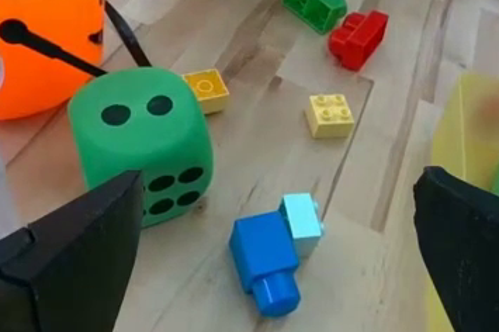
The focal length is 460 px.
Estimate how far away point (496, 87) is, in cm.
36.7
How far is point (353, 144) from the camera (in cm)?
38.6
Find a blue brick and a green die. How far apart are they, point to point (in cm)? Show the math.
Blue brick: pixel (263, 249), depth ≈ 28.2 cm
Green die: pixel (135, 114), depth ≈ 27.8 cm
Offset across the image ≈ 11.4 cm
Depth offset = 28.2 - 27.8 = 0.4 cm
Total distance = √(offset across the image² + depth offset²) = √(11.4² + 0.4²) = 11.4 cm
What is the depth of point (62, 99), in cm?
36.2
